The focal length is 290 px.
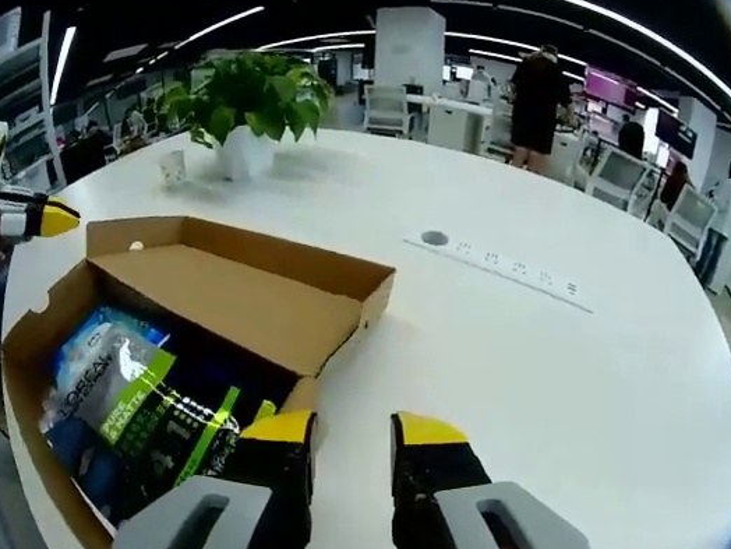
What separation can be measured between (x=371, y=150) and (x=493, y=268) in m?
0.593

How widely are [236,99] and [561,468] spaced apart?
692mm

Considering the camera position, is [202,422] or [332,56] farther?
[332,56]

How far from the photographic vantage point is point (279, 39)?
4.368m

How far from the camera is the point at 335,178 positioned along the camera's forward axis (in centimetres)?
60.8

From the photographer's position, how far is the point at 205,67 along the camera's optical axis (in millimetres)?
390

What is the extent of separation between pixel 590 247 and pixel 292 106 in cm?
63.8

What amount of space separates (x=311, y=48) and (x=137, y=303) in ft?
20.807

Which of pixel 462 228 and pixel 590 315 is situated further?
pixel 462 228

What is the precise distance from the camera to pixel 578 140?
210.7 cm

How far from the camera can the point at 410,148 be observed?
0.848 meters

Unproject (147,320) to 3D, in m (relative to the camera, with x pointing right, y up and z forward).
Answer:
(-0.169, -0.036, 0.182)

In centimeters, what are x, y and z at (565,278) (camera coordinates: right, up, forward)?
(29.2, -0.6, 35.9)

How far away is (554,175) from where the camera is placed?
89.23 inches

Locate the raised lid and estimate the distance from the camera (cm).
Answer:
[253, 299], 23.2 cm

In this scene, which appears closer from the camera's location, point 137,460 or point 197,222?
point 137,460

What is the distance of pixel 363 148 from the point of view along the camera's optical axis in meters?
0.825

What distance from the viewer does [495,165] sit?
2.580ft
